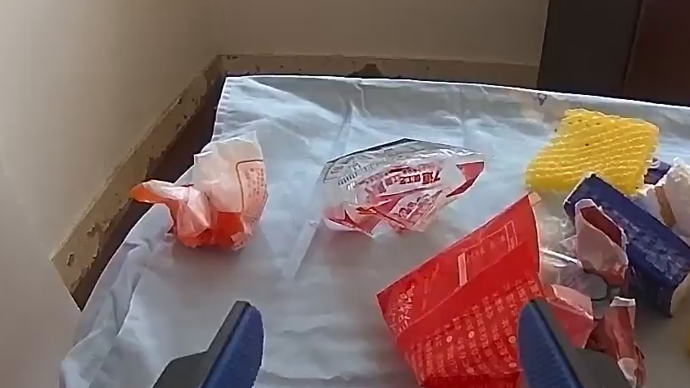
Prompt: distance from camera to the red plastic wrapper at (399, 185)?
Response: 27.2 cm

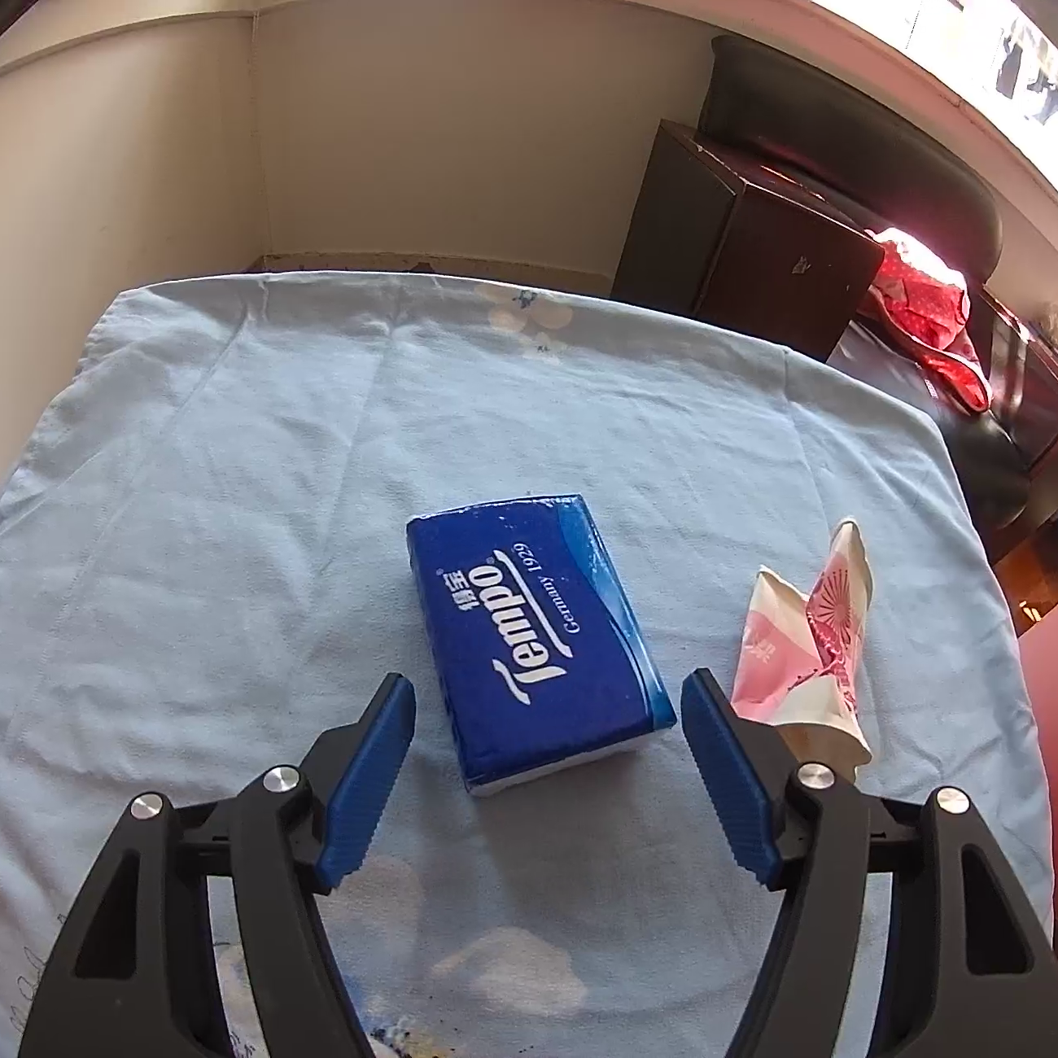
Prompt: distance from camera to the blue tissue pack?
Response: 11.3 cm

